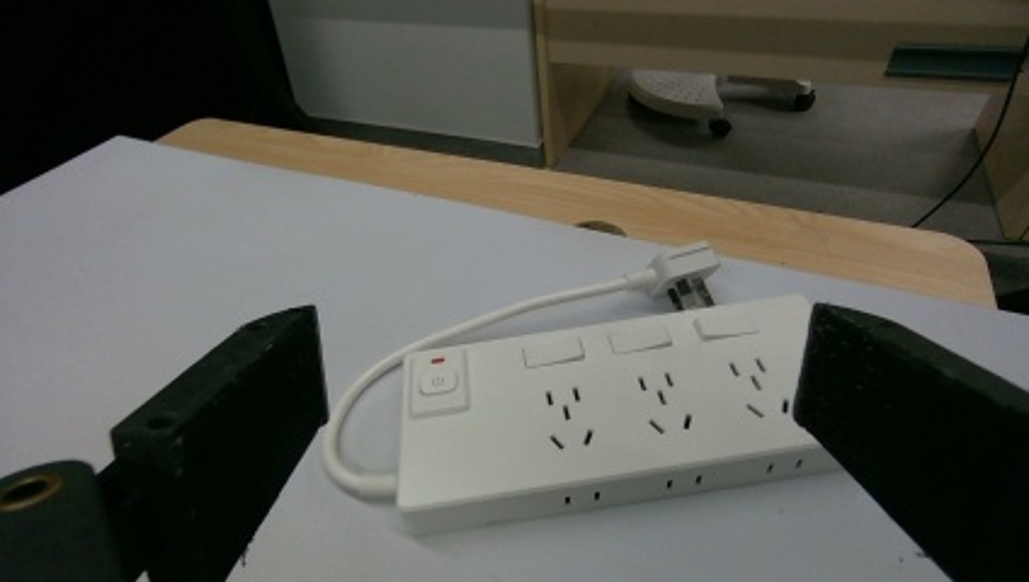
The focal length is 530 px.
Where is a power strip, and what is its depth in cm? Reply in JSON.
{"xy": [629, 411], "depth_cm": 23.7}
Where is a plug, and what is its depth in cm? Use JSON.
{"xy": [683, 265], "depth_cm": 29.4}
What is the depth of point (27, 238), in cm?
44.8
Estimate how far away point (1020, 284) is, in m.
1.155
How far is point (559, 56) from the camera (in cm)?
143.4
